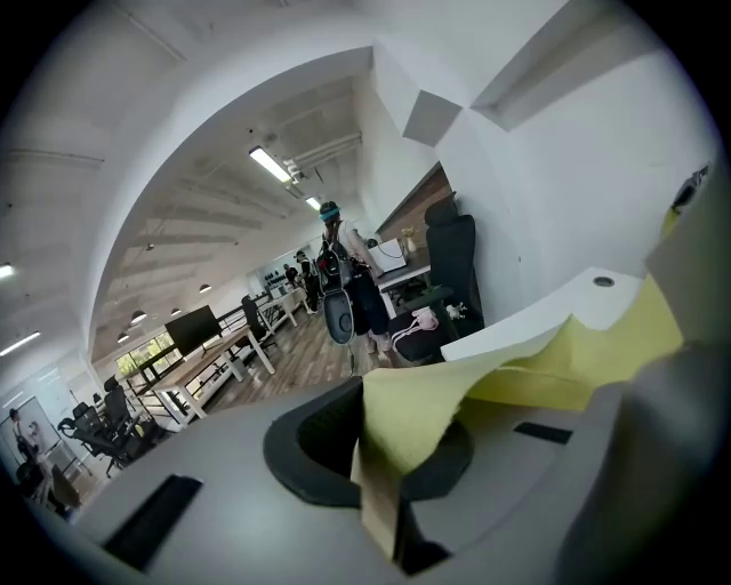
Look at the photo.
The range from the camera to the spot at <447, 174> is 2.9 feet.
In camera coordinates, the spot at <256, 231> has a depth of 15.1 feet.
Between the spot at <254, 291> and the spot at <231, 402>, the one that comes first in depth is the spot at <231, 402>.
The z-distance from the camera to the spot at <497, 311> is 3.0 feet.
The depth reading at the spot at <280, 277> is 15.3 feet.
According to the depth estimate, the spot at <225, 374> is 7.7 feet from the camera.
